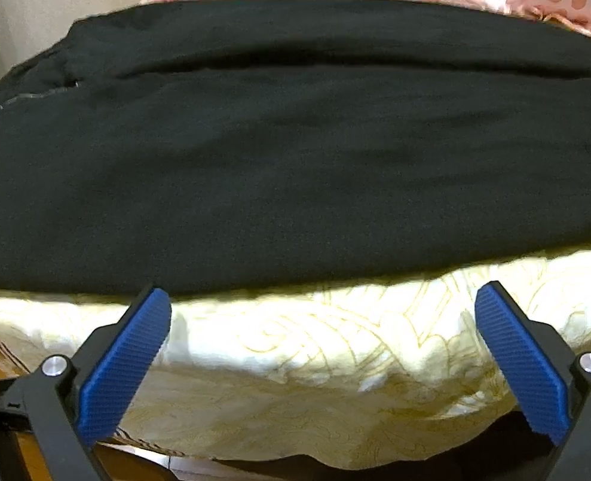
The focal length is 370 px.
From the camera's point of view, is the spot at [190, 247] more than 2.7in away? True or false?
True.

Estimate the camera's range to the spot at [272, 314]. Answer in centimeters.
11.4cm.

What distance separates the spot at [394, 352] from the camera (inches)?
4.2in.

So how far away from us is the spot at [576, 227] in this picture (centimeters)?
11.7cm.

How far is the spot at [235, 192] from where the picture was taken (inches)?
5.5in.

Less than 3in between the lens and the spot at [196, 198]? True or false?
False.

